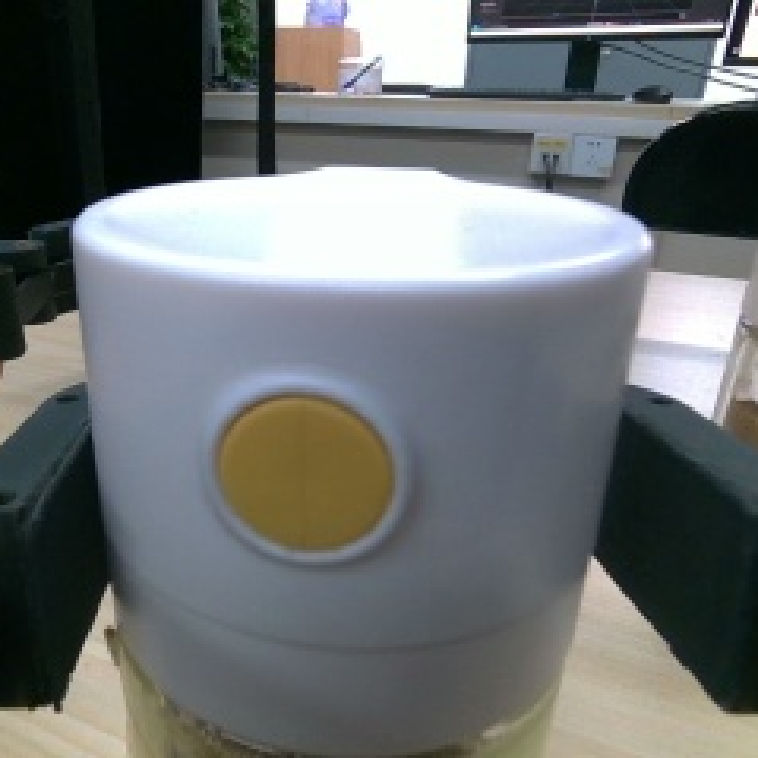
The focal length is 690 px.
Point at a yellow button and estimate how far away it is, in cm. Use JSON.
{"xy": [304, 472], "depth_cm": 5.9}
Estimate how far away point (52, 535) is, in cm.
7.2
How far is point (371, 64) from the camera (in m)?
1.71
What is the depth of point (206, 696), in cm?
7.4
